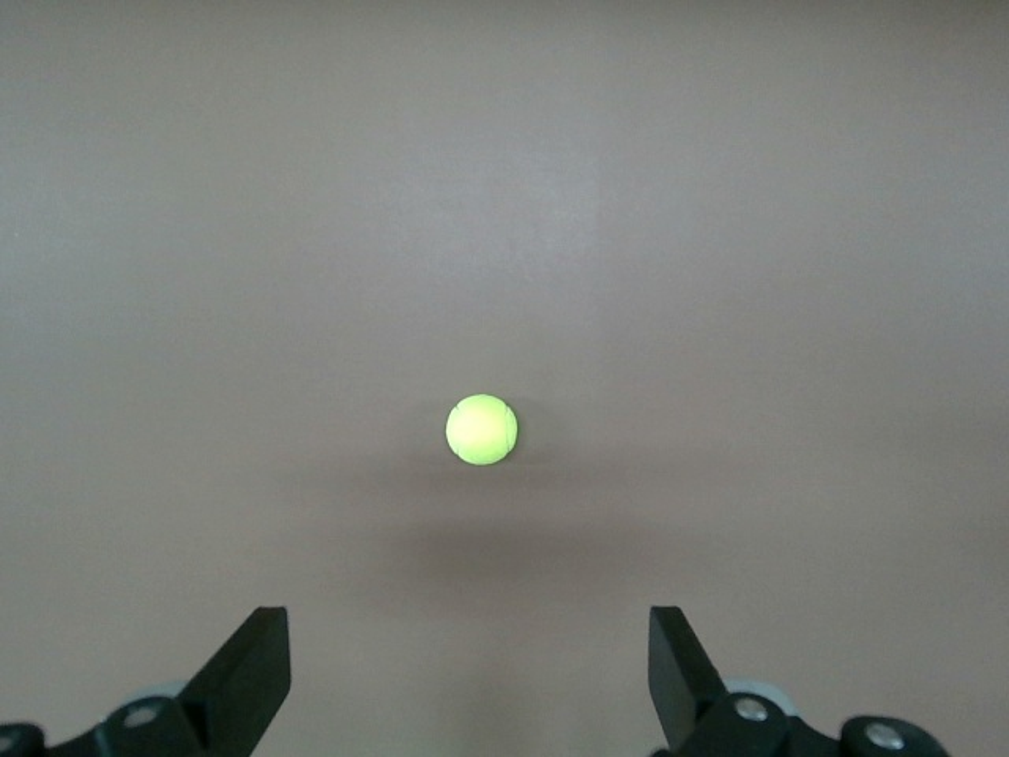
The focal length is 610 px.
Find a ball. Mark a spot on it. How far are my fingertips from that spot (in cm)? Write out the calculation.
Where the fingertips would meet: pixel (471, 616), depth ≈ 16.4 cm
Ball: pixel (481, 431), depth ≈ 56.0 cm
Ahead = object depth − fingertip depth = 56.0 − 16.4 = 39.6 cm
Right of the fingertips ≈ -1.5 cm
Down from the fingertips ≈ -2.0 cm
Straight-line distance = √(ahead² + right² + down²) = √(39.6² + (-1.5)² + (-2.0)²) = 39.7 cm
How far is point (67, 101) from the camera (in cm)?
58.5
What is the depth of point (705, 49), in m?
0.561
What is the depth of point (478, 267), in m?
0.591
